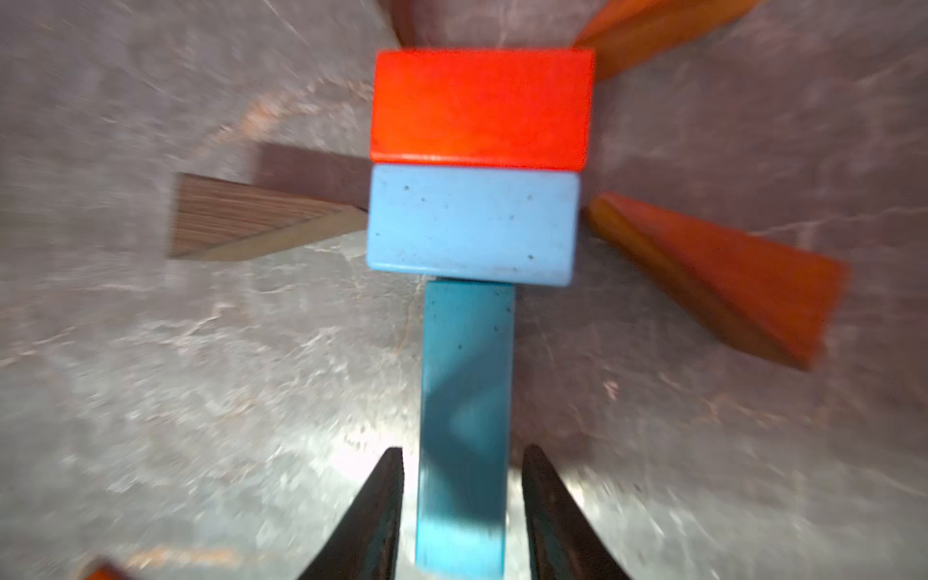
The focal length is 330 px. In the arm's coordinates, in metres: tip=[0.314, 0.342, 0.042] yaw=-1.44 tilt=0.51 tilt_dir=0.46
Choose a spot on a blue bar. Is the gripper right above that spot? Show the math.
Blue bar: at (469, 309)
Where the gripper would land: (465, 454)
Gap right in the image: about 0.001 m
Gap up in the image: about 0.043 m
Image right, in the arm's axes = (cos(yaw), sin(yaw)) = (cos(-1.44), sin(-1.44)) = (0.130, -0.991)
Image up, in the arm's axes = (-sin(yaw), cos(yaw)) = (0.991, 0.130)
Move = gap right * image right + gap up * image up = 0.001 * (0.130, -0.991) + 0.043 * (0.991, 0.130) = (0.043, 0.005) m
New position = tip + move = (0.314, 0.342) + (0.043, 0.005) = (0.357, 0.347) m
Distance to move = sqrt(0.043^2 + 0.005^2) = 0.043 m
Lined up (within 0.02 m)? 0.043 >= 0.02, so no
